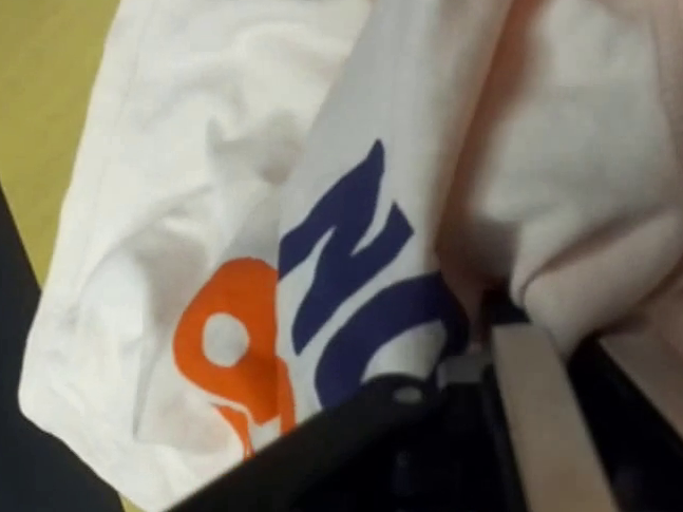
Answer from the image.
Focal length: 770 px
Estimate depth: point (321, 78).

about 24.3 centimeters

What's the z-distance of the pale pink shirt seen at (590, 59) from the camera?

about 12.7 centimeters

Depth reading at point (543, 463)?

about 9.4 centimeters

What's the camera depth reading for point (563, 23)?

about 13.0 centimeters

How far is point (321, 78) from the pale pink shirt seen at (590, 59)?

about 12.7 centimeters

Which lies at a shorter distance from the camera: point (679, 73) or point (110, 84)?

point (679, 73)

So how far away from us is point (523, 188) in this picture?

about 13.0 centimeters

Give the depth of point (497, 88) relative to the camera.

about 13.6 centimeters

